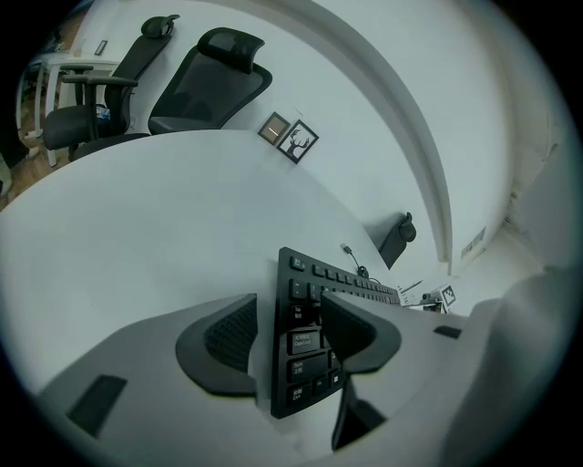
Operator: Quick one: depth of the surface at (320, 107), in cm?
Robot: 57.4
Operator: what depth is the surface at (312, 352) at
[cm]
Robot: 8.4
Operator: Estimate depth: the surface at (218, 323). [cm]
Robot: 5.4
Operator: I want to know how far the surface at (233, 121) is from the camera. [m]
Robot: 0.599
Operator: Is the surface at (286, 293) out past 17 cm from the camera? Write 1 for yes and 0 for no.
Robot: 0
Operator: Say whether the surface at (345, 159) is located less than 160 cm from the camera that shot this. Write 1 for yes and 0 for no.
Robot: 1
